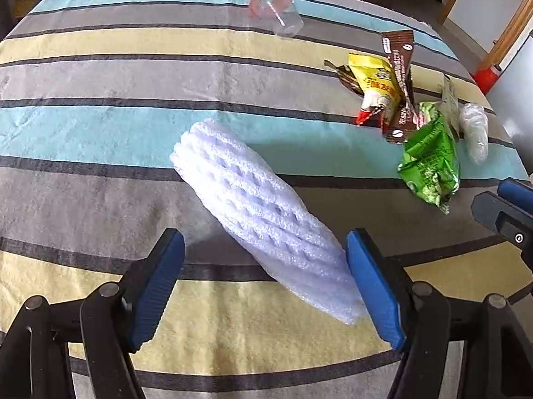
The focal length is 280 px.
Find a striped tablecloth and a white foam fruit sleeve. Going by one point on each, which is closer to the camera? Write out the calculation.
Striped tablecloth: at (76, 122), depth ≈ 15.0 cm
White foam fruit sleeve: at (264, 227), depth ≈ 11.6 cm
Comparison: 11.6 < 15.0
Answer: white foam fruit sleeve
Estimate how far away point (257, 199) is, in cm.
12.0
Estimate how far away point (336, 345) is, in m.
0.108
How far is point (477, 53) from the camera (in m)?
1.819
